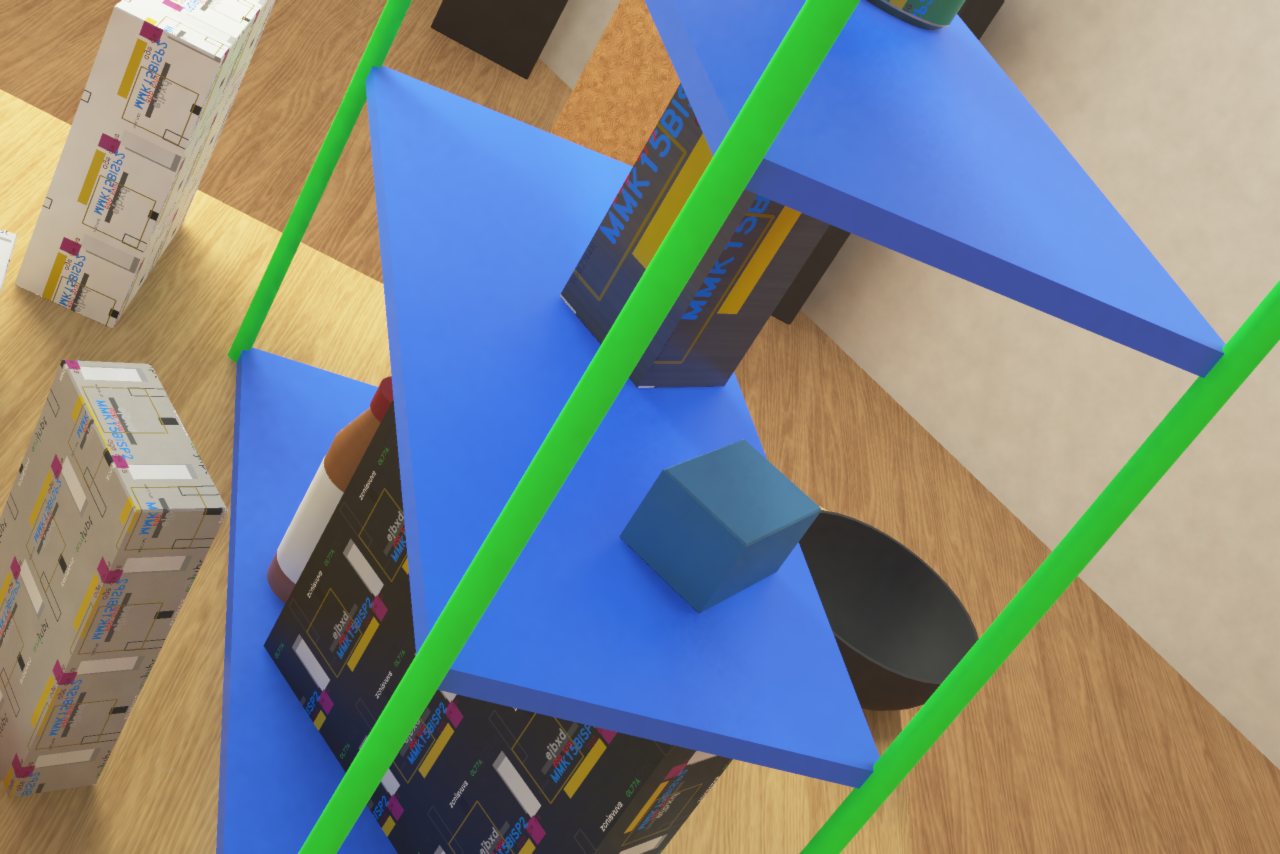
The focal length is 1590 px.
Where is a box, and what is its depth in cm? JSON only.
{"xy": [93, 568], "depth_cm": 62.4}
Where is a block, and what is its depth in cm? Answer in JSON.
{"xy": [719, 523], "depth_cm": 62.4}
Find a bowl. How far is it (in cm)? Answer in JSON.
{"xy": [885, 612], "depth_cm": 111.0}
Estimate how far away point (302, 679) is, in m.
0.788
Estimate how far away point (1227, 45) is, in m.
3.198
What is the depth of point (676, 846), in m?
0.860
